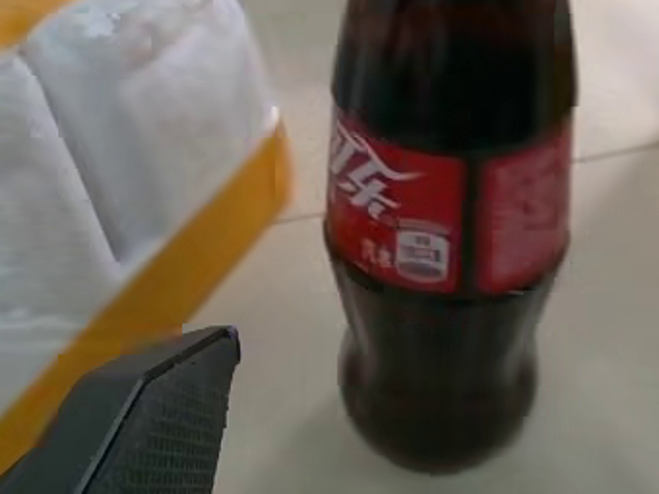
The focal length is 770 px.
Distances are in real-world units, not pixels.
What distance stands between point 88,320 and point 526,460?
0.126 m

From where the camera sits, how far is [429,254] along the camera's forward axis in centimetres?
14.8

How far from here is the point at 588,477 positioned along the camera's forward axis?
20.3 cm

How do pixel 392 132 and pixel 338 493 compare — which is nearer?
pixel 392 132

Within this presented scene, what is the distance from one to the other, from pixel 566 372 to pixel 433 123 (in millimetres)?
126

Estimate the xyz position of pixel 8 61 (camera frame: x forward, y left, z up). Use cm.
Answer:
(18.0, 7.0, 4.1)

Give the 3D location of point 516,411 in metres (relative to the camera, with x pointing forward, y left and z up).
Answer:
(0.199, -0.050, -0.044)

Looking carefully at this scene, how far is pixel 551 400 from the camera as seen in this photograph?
0.222m

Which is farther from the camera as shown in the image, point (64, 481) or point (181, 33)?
point (181, 33)

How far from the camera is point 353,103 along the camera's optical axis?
14.1cm

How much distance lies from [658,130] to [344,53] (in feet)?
0.685

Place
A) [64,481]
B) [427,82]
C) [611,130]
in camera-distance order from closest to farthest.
1. [64,481]
2. [427,82]
3. [611,130]

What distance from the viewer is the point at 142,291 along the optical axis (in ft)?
0.752

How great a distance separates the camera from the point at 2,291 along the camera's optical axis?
0.189 metres

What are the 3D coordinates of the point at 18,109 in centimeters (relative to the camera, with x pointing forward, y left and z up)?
(18.4, 6.9, 3.1)

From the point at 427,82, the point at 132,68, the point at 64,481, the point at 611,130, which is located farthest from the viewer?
the point at 611,130

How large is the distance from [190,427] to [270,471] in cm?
13.6

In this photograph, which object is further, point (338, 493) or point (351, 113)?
point (338, 493)

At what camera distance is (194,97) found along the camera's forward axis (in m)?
0.226

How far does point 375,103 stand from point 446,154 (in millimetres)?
15

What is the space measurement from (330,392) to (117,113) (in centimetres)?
9.9

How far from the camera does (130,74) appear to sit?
0.208 m

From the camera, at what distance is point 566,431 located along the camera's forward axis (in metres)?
0.214
